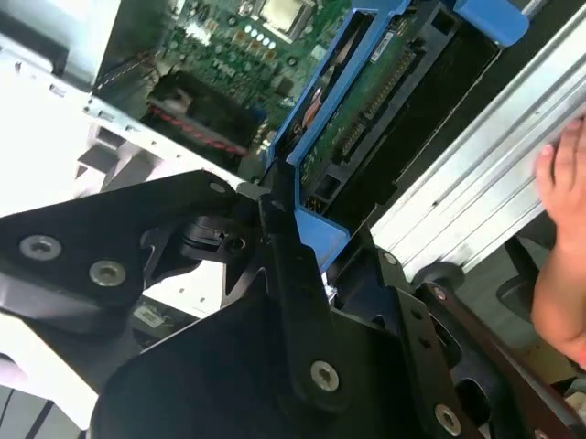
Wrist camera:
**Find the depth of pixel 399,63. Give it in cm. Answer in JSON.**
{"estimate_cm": 10.8}

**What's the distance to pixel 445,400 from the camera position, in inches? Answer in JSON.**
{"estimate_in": 3.0}

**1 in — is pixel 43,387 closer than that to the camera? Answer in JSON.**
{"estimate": false}

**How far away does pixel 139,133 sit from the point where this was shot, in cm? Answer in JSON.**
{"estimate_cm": 29.0}

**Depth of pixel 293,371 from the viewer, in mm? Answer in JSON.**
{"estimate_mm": 64}

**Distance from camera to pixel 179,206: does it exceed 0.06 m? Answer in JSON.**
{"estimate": true}

